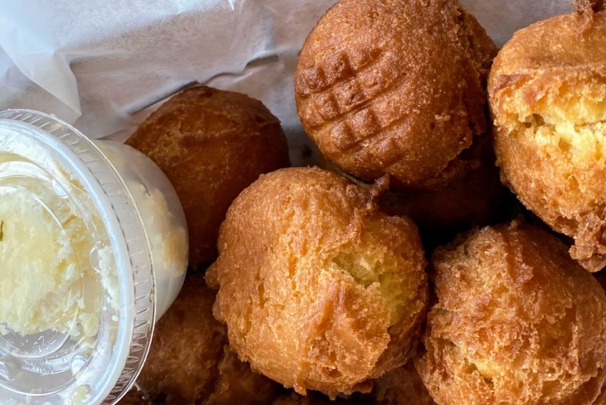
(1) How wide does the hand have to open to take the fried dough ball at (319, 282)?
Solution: Roughly 4.6 cm.
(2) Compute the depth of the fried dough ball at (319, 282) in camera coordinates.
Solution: Roughly 22.5 cm.
